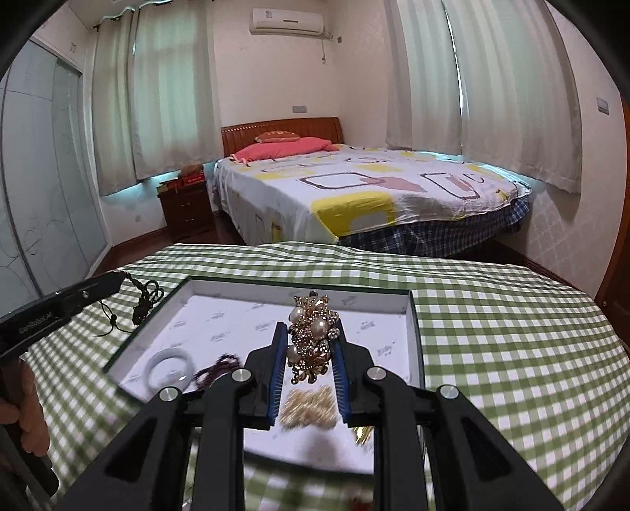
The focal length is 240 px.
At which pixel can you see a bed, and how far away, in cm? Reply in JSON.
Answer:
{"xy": [354, 189], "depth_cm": 59.3}

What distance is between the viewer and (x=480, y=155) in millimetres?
1130

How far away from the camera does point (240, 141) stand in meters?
2.114

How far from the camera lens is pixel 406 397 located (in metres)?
0.062

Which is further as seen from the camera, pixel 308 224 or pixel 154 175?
pixel 154 175

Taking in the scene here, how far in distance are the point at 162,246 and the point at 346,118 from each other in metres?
2.365

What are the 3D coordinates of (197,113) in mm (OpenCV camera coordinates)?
(-1035, -1490, 1767)

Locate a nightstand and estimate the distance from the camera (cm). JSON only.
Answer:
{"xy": [185, 208], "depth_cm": 189.1}

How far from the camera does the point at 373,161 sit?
1.164 meters

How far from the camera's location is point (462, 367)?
0.666 ft

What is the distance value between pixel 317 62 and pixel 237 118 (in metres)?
1.203

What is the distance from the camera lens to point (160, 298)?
365 millimetres

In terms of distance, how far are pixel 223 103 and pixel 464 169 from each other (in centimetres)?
221.7

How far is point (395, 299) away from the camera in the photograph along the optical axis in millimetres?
281

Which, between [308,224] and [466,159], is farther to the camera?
[466,159]

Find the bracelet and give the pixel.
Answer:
(215, 370)

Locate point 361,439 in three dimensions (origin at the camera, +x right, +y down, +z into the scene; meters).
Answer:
(0.045, 0.140, 0.160)

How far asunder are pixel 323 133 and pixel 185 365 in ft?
9.139

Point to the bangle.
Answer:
(169, 364)

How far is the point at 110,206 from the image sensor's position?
70.64 inches

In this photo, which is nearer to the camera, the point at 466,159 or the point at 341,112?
the point at 466,159
